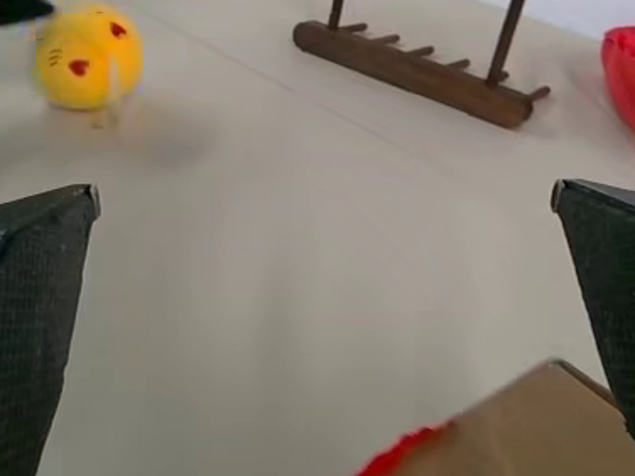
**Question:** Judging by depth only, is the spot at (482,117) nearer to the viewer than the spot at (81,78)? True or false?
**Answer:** False.

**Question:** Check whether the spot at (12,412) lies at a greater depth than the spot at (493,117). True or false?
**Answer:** False.

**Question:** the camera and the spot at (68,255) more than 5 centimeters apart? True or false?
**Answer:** True.

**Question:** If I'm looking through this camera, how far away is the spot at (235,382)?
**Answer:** 25.5 centimeters.

